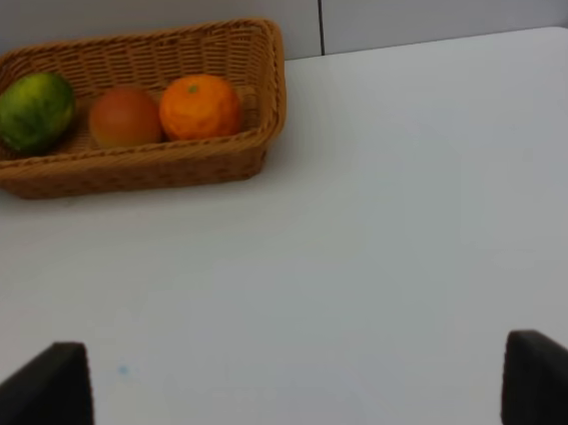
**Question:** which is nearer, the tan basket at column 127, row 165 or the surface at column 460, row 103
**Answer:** tan basket at column 127, row 165

